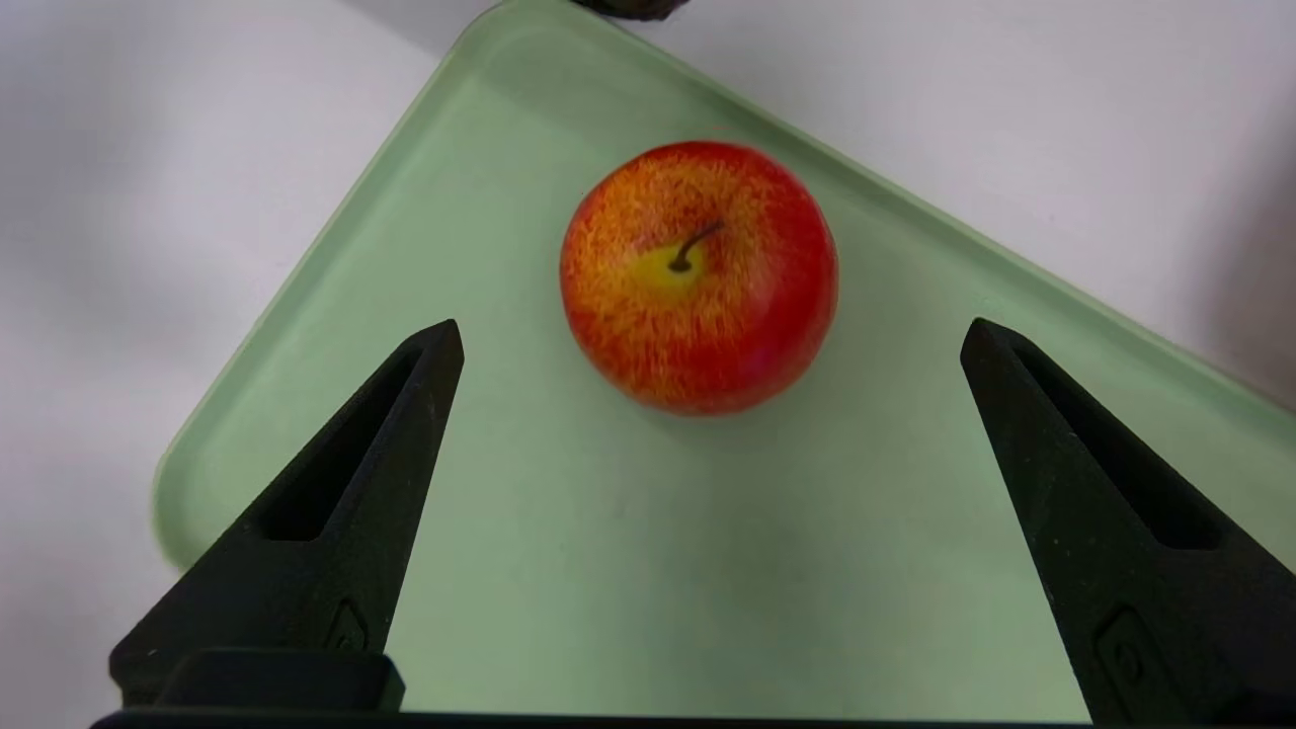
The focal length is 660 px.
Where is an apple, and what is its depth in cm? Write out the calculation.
Pixel: (700, 254)
Endpoints: (576, 340), (823, 217)
Size in pixels = sqrt((823 - 576)**2 + (340 - 217)**2) = 276 px
Physical size ~ 7.2 cm
Depth = focal length * physical size / size in pixels = 660 * 7.2 / 276 = 17.2 cm
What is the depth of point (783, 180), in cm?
16.8
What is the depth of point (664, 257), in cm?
17.2
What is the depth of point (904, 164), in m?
0.231
